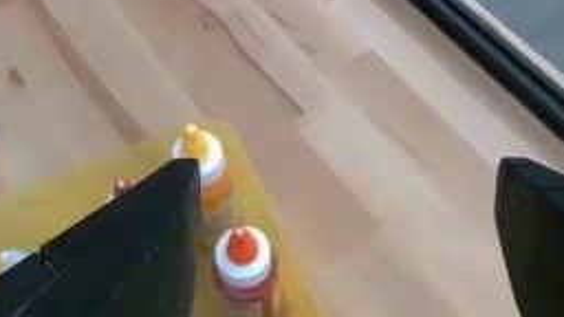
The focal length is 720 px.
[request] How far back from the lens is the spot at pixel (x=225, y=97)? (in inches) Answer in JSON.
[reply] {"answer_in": 20}
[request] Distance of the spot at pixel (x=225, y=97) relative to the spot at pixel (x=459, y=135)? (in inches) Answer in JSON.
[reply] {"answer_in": 7}
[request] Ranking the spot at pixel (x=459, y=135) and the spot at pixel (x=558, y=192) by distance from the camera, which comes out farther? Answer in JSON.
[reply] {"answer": "spot at pixel (x=459, y=135)"}
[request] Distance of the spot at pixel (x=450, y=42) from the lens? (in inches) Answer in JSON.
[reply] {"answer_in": 21}
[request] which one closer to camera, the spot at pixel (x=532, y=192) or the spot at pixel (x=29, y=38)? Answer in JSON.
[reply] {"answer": "spot at pixel (x=532, y=192)"}
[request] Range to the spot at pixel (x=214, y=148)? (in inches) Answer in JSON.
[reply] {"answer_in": 15}
